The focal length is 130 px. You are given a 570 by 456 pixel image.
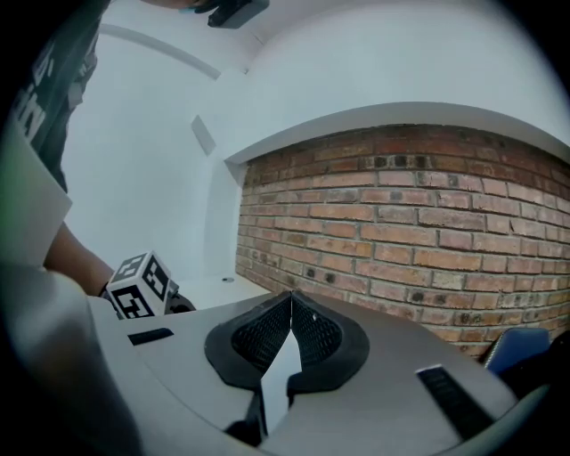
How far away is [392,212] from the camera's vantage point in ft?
1.140

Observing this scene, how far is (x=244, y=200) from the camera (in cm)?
77.7

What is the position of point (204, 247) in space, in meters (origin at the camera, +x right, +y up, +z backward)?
(-0.458, -0.111, -0.663)

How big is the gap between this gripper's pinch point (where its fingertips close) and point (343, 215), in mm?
395

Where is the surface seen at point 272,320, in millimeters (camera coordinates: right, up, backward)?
(-11, -62, -79)

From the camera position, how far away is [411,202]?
1.031 feet

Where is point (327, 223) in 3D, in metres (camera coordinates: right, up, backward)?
(0.140, 0.010, -0.471)

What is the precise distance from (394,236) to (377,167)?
0.746 feet

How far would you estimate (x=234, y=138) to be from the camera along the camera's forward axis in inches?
22.68

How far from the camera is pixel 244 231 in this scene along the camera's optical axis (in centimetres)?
75.2

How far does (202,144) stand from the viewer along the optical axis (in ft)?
2.220

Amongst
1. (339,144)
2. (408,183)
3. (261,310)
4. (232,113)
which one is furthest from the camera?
(232,113)

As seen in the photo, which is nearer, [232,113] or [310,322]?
[310,322]

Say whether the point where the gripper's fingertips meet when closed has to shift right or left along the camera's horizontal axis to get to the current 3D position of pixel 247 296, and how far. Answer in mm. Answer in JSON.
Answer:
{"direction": "left", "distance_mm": 172}

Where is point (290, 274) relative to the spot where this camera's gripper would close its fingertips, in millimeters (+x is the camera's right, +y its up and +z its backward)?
(18, -148, -439)

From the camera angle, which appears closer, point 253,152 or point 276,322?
point 276,322

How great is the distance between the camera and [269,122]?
1.477 feet

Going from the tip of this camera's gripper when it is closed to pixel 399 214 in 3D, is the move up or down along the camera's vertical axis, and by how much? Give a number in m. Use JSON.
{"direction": "up", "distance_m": 0.091}

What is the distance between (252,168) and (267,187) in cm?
20.9

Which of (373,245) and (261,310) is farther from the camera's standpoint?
(373,245)

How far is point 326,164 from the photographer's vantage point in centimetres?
48.5

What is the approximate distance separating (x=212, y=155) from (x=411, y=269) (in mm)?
1051

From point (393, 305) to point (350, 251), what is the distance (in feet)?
0.733

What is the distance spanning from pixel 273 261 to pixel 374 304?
43.3 centimetres

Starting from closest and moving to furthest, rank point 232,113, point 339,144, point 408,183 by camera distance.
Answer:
point 408,183
point 339,144
point 232,113

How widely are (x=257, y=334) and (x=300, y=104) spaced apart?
58.7 centimetres

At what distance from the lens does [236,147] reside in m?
0.599
